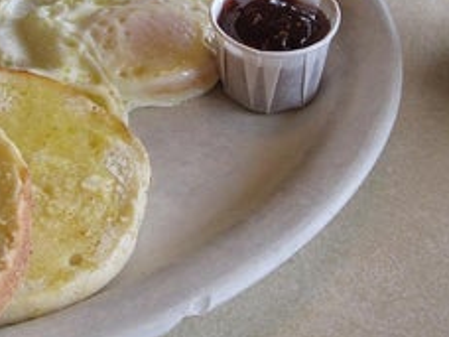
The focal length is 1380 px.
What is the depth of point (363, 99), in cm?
48.0
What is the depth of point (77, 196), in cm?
44.6
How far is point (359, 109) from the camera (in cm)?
47.7
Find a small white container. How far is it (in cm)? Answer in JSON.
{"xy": [272, 66], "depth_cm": 48.4}
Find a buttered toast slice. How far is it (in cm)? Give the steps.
Location: (62, 180)
Opposite edges: (22, 71), (101, 286)
Size in pixels = sqrt((101 - 22)^2 + (286 - 71)^2) = 229 px
Physical size ≈ 7.5 cm
Distance from the camera = focal length * physical size / size in pixels = 1380 * 7.5 / 229 = 45.2 cm
